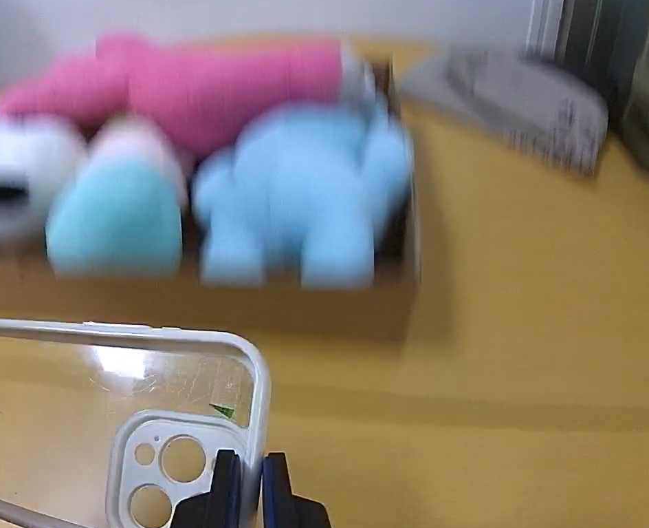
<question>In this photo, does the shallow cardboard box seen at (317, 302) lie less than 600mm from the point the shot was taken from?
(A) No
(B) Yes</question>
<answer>B</answer>
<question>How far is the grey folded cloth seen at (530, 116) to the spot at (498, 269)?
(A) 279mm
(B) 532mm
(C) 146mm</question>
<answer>A</answer>
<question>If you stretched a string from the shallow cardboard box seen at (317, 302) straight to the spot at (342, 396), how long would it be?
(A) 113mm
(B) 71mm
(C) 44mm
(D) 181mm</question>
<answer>B</answer>
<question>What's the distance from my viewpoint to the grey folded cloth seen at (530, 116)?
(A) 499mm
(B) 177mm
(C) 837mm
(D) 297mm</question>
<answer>A</answer>
